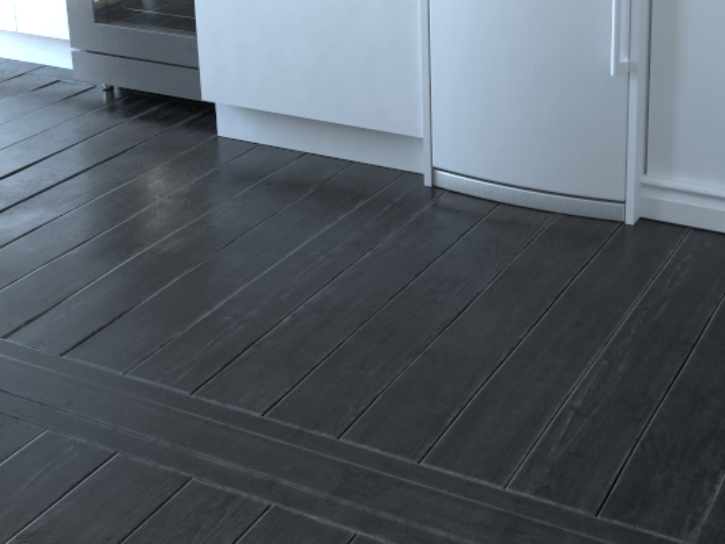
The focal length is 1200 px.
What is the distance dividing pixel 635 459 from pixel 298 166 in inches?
64.5

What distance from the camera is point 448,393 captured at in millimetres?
2505

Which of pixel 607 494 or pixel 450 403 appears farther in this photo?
pixel 450 403

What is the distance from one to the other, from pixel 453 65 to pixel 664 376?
110 cm

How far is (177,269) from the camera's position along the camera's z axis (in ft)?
10.0

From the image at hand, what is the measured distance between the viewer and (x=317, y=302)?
287 centimetres

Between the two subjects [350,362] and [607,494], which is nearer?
[607,494]

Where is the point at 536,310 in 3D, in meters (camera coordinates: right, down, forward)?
(0.40, 0.09, 2.78)

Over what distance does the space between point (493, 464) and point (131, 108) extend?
2296 mm

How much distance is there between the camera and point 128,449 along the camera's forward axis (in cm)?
241

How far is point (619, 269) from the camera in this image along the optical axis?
9.61 ft

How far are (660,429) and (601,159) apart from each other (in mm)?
949

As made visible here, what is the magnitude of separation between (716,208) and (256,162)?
1.38 meters

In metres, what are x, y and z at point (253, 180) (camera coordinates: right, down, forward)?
(-0.31, -0.27, 3.53)

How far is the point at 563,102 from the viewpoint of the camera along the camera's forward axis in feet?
10.1

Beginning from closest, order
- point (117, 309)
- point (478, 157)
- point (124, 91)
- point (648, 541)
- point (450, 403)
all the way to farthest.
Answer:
point (648, 541), point (450, 403), point (117, 309), point (478, 157), point (124, 91)

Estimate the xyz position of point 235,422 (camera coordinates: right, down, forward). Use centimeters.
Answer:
(-24, 28, 246)

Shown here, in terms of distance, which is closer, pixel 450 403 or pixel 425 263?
pixel 450 403

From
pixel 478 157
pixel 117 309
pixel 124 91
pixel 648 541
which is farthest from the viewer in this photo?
pixel 124 91

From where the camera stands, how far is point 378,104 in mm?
3410

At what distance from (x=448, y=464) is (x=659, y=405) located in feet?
1.50

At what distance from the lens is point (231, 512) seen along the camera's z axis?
2228 mm

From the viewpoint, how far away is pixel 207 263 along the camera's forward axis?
10.1 feet
